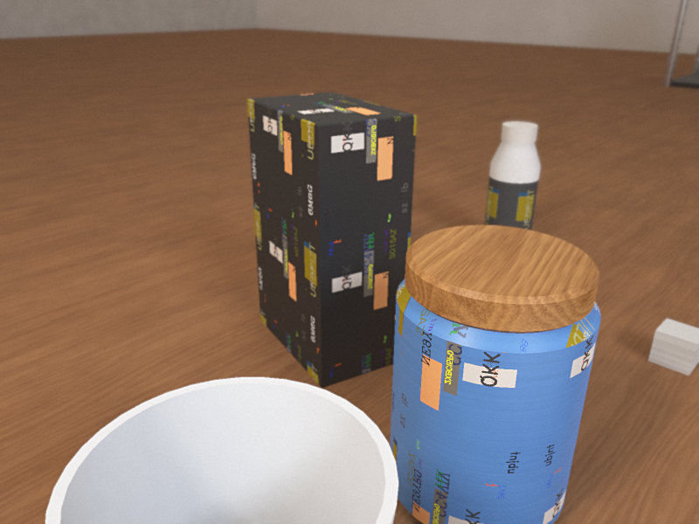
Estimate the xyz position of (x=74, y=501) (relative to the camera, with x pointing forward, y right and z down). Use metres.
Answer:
(0.142, -0.065, 0.056)

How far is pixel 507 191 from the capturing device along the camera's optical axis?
531 millimetres

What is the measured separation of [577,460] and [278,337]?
0.662 ft

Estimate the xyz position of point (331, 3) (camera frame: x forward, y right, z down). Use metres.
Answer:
(3.789, -0.113, -1.627)

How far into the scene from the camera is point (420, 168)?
830 millimetres

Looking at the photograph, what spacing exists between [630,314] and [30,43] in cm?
314.2

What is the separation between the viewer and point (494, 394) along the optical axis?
223mm

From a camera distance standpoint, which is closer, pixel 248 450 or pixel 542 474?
pixel 248 450

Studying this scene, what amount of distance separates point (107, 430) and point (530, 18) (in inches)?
127.17

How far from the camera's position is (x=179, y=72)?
5.952ft

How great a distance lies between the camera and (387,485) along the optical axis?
14.0 centimetres

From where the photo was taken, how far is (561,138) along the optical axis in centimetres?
101.0

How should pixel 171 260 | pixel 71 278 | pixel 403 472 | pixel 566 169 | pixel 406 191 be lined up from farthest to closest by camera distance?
pixel 566 169
pixel 171 260
pixel 71 278
pixel 406 191
pixel 403 472

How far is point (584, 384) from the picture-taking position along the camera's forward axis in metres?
0.24

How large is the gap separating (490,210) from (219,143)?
0.55 meters

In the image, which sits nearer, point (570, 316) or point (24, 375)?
point (570, 316)

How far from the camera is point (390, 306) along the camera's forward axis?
0.37m
